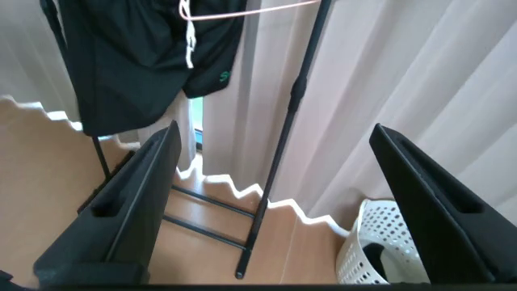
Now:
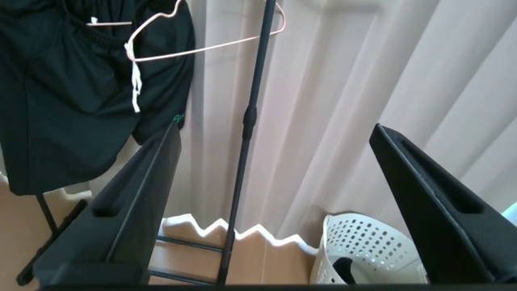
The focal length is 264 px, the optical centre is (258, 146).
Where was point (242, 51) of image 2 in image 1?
[299, 16]
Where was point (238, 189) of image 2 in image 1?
[278, 160]
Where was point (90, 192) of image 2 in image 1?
[138, 144]
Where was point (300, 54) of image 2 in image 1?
[364, 23]
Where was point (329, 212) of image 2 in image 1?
[368, 197]
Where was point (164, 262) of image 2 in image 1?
[199, 218]
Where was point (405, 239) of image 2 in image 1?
hidden
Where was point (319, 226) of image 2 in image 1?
[355, 209]
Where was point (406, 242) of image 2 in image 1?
hidden
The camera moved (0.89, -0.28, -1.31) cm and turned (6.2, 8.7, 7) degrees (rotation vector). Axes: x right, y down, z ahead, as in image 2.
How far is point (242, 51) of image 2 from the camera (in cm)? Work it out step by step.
In image 1: (299, 16)
Lens distortion: small
With the camera's turn undone = (299, 16) rotated by (-6.2, -8.7, -7) degrees = (244, 49)
Parallax in x = 244 − 242 = 2 px, too small to triangulate
Depth by eye ≈ 81.4 cm
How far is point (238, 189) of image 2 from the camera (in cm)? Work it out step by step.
In image 1: (278, 160)
Lens distortion: small
With the camera's turn undone = (278, 160) rotated by (-6.2, -8.7, -7) degrees = (241, 189)
Parallax in x = 241 − 238 = 3 px, too small to triangulate
Depth by eye ≈ 83.9 cm
